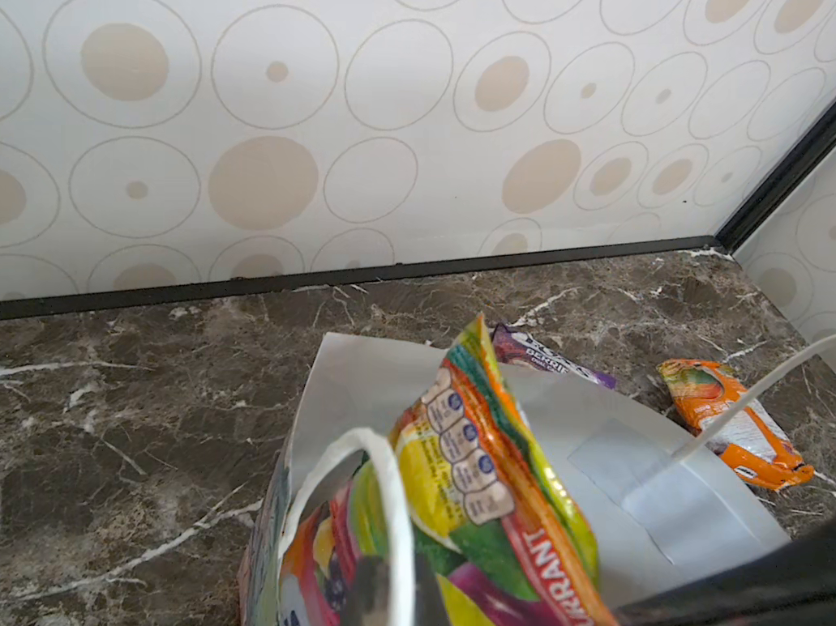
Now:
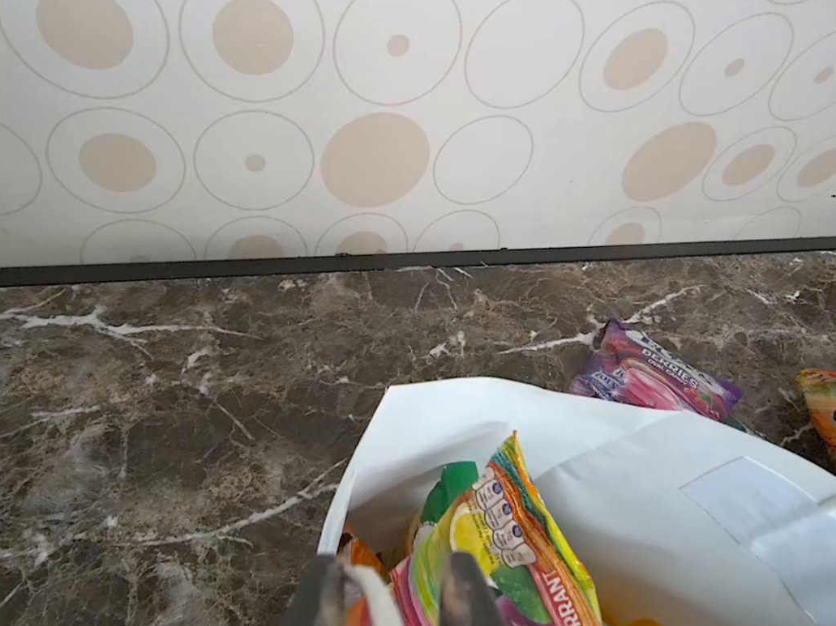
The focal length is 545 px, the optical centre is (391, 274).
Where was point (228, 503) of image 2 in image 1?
[118, 543]
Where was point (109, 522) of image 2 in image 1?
out of view
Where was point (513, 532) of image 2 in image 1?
moved
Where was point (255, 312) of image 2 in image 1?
[145, 342]
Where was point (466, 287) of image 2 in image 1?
[363, 303]
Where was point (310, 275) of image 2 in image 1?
[203, 301]
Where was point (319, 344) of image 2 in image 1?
[214, 370]
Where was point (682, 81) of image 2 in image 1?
[545, 102]
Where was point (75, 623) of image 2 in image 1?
out of view
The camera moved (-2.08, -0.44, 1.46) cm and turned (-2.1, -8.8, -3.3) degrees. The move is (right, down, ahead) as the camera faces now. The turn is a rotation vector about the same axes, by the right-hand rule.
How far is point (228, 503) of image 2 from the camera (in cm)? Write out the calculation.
In image 1: (118, 543)
Lens distortion: small, but non-square pixels can throw off triangulation
Depth by eye ≈ 40.4 cm
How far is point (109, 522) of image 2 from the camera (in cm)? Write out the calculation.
In image 1: out of view, so can't triangulate
Depth by eye ≈ 38.3 cm
